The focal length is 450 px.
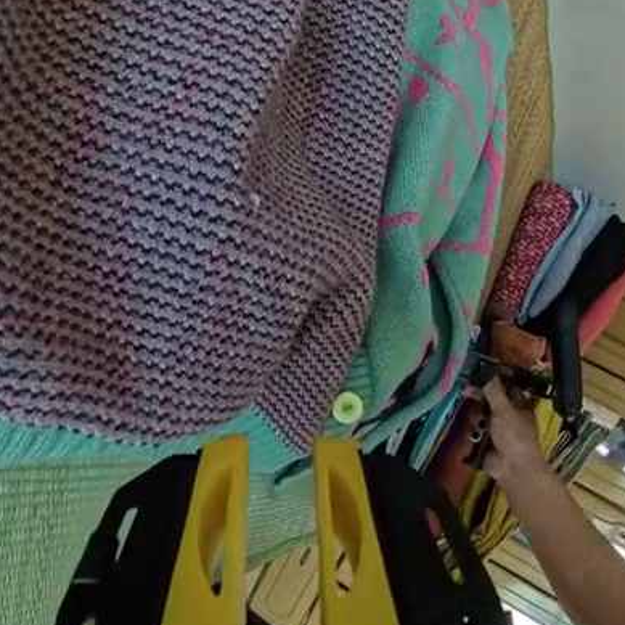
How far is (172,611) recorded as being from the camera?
0.06m

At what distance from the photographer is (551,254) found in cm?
88.2

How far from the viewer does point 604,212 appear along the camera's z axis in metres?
0.88

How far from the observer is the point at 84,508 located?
0.621 feet

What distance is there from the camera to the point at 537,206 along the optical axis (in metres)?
0.89

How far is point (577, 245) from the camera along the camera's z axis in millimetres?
873

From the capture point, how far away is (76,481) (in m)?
0.18

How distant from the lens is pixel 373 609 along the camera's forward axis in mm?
66
